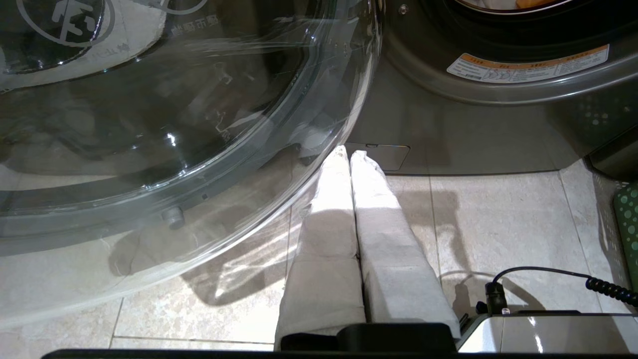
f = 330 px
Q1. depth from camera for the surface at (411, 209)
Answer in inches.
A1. 31.4 inches

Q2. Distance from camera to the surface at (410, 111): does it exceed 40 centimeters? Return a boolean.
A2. True

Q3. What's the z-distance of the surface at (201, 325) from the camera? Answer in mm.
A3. 697 millimeters

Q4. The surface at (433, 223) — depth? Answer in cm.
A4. 78.4 centimeters

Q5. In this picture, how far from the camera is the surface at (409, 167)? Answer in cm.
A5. 78.8 centimeters

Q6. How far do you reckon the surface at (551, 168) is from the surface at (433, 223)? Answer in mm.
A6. 342 millimeters

